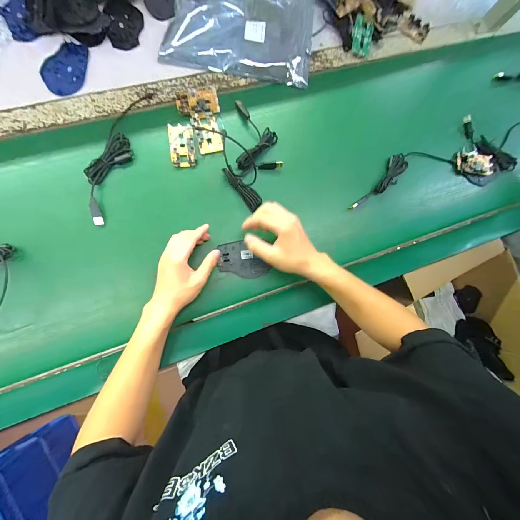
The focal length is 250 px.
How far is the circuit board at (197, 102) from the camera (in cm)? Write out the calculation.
Edge pixels: (176, 106), (218, 99)
Actual size ≈ 8.4 cm
Size in the image = √((218 − 176)² + (106 − 99)²) = 43 px
Depth = focal length × actual size / size in the image = 250 × 8.4 / 43 = 48.8 cm
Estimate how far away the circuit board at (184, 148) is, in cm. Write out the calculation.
Edge pixels: (180, 124), (184, 168)
Actual size ≈ 8.3 cm
Size in the image = √((184 − 180)² + (168 − 124)²) = 44 px
Depth = focal length × actual size / size in the image = 250 × 8.3 / 44 = 47.2 cm
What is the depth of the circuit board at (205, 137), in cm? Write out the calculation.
Edge pixels: (206, 113), (206, 155)
Actual size ≈ 8.1 cm
Size in the image = 155 − 113 = 42 px
Depth = focal length × actual size / size in the image = 250 × 8.1 / 42 = 48.2 cm
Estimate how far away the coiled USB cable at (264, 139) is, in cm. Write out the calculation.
Edge pixels: (236, 100), (250, 172)
Actual size ≈ 14.2 cm
Size in the image = √((250 − 236)² + (172 − 100)²) = 73 px
Depth = focal length × actual size / size in the image = 250 × 14.2 / 73 = 48.6 cm
